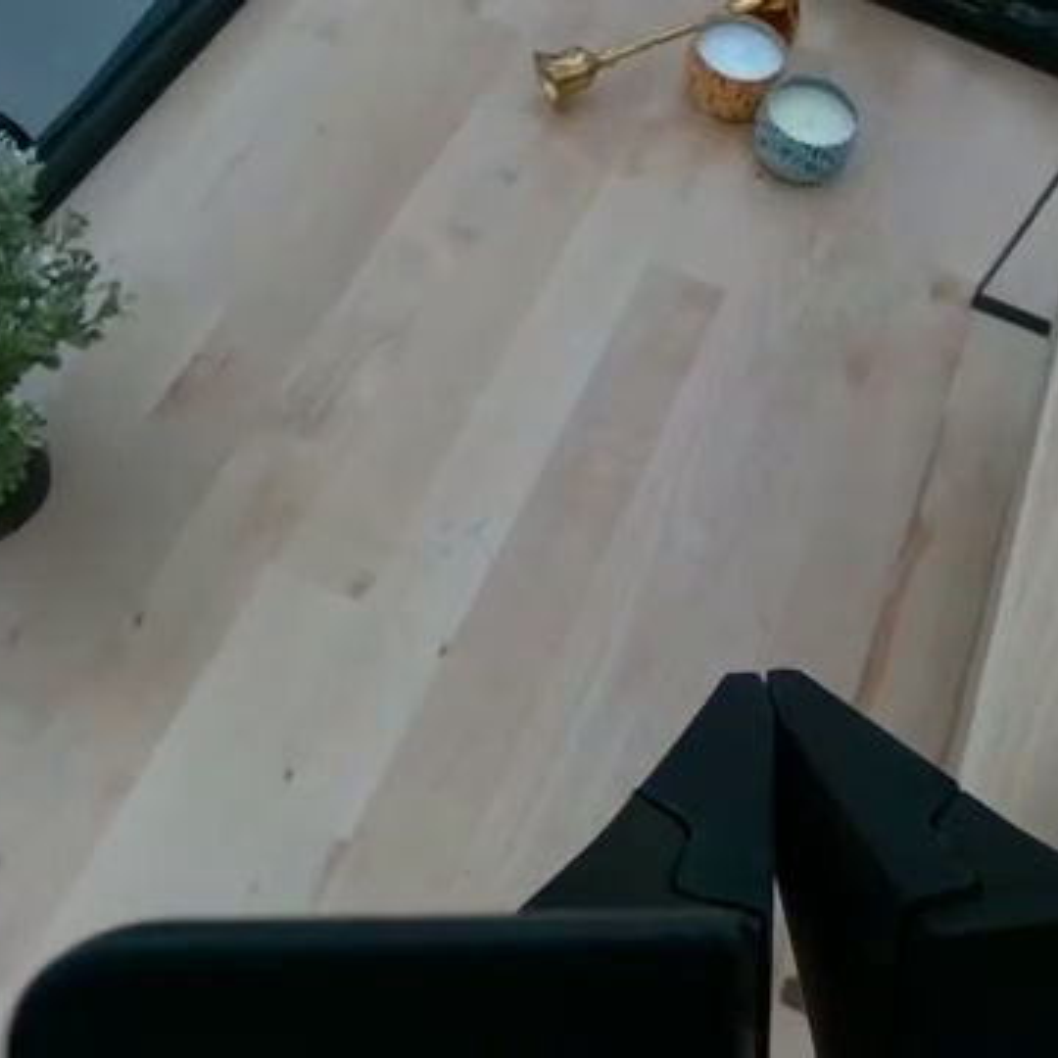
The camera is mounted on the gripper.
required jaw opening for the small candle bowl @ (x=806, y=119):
6.1 centimetres
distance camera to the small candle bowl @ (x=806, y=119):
57.4 centimetres
